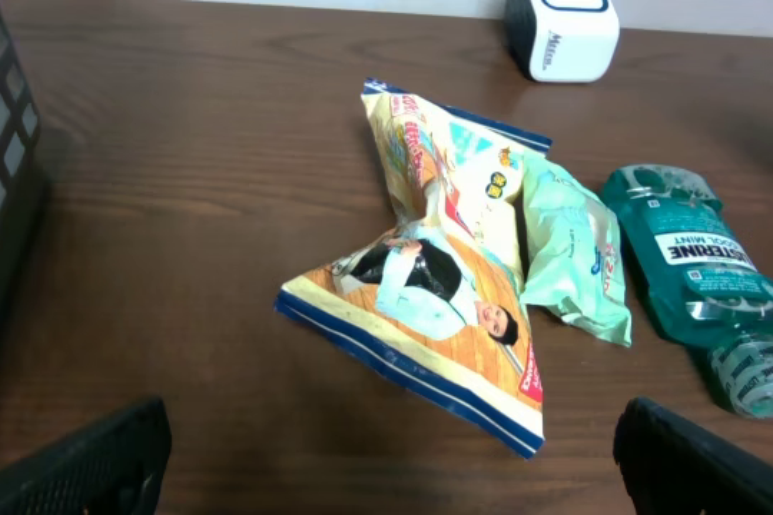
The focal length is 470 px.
1. left/right distance from the fingertips to the chip bag seen at 428,286
In cm, please.
1.7 centimeters to the right, more or less.
2. Suppose you drive the end effector forward by 4.3 centimeters. Would you still come up short of the chip bag seen at 428,286? (yes/no)
Yes
